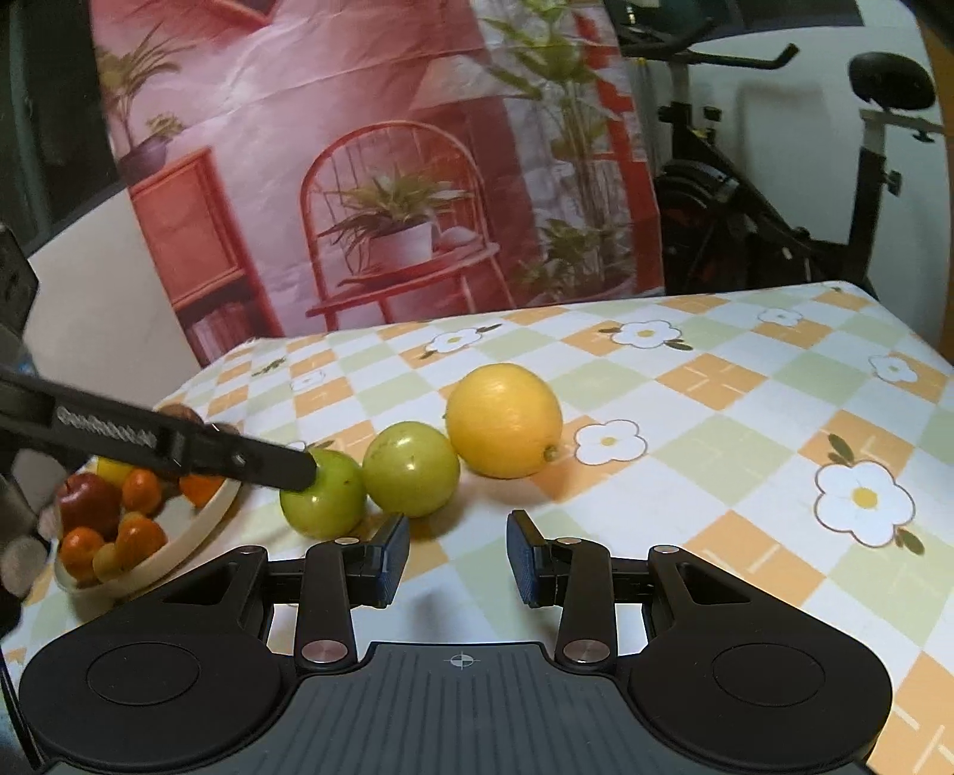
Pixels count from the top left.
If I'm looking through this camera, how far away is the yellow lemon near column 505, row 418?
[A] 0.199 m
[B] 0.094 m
A
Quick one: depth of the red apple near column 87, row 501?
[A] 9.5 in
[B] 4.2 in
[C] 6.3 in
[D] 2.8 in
A
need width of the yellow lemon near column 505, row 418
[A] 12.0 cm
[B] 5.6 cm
B
